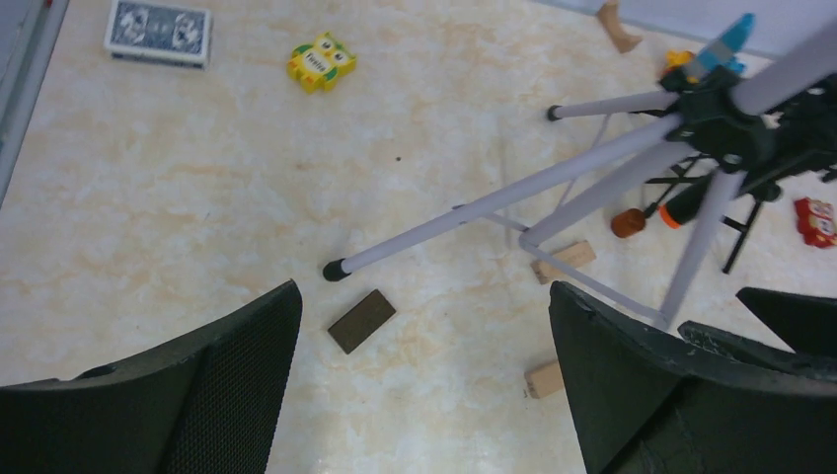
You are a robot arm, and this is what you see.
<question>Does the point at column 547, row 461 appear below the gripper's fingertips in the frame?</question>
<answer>yep</answer>
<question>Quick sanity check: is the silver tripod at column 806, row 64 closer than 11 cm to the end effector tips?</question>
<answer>nope</answer>
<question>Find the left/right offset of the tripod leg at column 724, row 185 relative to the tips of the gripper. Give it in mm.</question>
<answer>right 178 mm</answer>
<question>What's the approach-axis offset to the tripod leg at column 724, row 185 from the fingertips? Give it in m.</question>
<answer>0.105 m</answer>
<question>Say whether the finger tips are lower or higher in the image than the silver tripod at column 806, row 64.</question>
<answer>lower</answer>
